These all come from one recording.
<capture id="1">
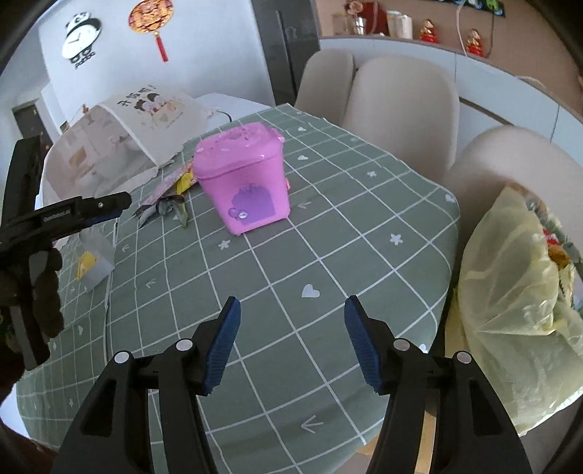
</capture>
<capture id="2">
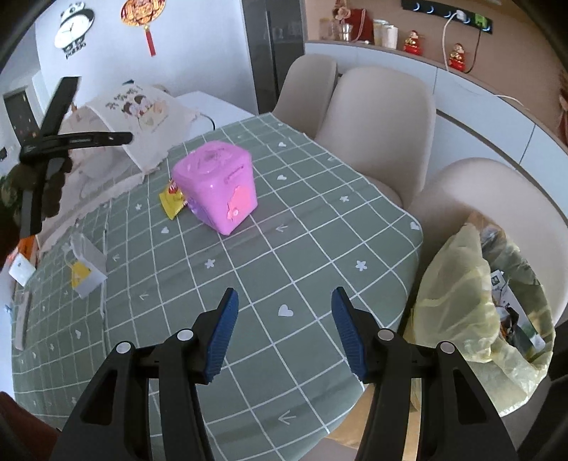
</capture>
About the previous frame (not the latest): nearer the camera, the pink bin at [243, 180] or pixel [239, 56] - the pink bin at [243, 180]
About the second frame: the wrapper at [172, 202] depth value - 12 in
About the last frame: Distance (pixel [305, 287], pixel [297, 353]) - 3 in
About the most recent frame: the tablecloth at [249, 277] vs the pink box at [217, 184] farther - the tablecloth
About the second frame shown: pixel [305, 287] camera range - 9 in
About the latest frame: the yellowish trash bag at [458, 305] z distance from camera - 6 in
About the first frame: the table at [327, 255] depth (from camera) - 8 in
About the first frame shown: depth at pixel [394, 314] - 6 in
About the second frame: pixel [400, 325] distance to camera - 8 in
